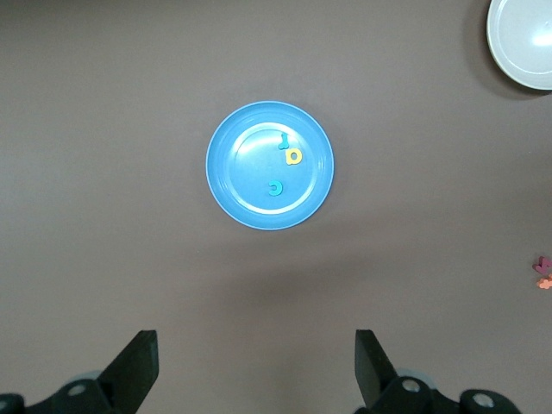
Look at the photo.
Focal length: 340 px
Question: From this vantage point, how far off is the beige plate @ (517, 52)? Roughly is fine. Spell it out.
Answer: twenty inches

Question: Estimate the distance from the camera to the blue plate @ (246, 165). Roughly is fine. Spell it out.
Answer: twenty-one inches

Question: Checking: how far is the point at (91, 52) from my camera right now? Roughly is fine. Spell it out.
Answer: twenty inches

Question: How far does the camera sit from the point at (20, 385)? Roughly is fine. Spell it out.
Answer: twenty-four inches

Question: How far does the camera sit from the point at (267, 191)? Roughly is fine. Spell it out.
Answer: twenty-one inches

